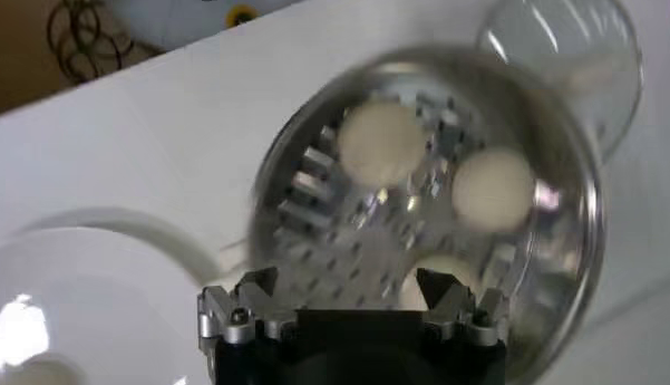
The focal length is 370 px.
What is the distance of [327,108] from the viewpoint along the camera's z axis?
312mm

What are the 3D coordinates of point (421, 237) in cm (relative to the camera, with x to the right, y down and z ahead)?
(8.4, 4.3, 35.4)

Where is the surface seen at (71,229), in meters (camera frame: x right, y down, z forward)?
(-0.308, 0.043, 0.420)

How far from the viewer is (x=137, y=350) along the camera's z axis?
0.454 meters

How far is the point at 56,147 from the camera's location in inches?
16.41

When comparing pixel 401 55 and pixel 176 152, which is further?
pixel 176 152

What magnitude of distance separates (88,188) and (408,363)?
1.452 feet

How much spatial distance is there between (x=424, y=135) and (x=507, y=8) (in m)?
0.313

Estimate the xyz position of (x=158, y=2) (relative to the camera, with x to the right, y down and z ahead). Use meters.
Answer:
(-0.418, -0.449, 0.850)

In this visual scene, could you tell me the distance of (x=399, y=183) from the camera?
0.343 m

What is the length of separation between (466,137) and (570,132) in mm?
86

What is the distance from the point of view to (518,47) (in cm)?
51.9

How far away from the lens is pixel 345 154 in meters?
0.329

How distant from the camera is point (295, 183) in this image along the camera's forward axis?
334mm

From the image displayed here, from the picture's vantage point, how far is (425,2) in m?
0.489

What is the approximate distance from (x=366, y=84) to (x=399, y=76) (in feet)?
0.112

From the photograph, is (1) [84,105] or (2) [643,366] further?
(2) [643,366]

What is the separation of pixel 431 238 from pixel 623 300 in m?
0.452

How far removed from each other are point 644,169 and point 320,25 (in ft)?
1.823

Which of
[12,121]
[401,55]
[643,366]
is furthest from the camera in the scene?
[643,366]

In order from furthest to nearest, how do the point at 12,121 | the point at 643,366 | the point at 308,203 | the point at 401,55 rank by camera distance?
the point at 643,366, the point at 12,121, the point at 308,203, the point at 401,55

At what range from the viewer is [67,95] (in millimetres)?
414

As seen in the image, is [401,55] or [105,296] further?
[105,296]
